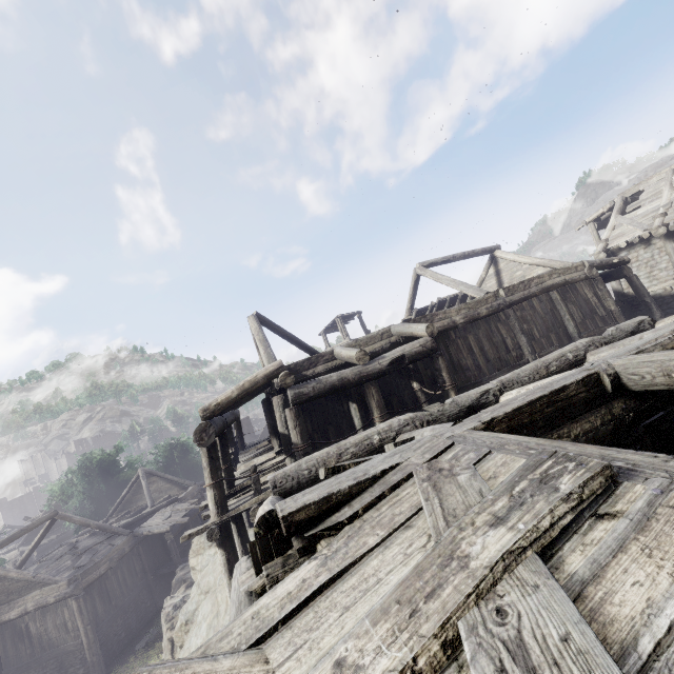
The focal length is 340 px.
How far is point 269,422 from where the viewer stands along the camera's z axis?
1498 cm

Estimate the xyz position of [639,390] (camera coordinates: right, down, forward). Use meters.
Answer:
(3.63, 0.64, 4.04)

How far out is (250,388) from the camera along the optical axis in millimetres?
9023

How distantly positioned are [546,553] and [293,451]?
24.8 ft

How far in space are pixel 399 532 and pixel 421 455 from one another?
3.27 ft

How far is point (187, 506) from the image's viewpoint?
25500 millimetres

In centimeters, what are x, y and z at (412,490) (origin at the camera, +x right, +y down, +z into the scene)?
(65, 132, 290)

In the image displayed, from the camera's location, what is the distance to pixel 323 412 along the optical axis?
11.2m

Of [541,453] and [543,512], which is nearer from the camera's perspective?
[543,512]

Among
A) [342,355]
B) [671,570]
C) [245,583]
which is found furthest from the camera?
[342,355]

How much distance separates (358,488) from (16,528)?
64601 mm

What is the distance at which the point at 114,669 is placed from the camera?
1650 cm

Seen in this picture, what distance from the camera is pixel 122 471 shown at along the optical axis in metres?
38.9

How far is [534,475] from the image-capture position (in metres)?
2.07

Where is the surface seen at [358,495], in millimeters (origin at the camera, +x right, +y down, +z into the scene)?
(208, 1525, 3242)

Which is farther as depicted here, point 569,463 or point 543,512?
point 569,463

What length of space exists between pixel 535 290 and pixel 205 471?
13.6 meters

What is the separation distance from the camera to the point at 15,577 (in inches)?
687

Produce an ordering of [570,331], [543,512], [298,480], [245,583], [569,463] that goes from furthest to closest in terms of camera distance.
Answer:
[570,331] → [298,480] → [245,583] → [569,463] → [543,512]

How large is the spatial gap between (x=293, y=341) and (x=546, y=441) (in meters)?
15.1

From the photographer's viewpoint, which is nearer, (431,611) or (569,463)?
(431,611)

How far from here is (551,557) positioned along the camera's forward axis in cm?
165

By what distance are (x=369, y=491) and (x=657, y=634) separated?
7.33 feet
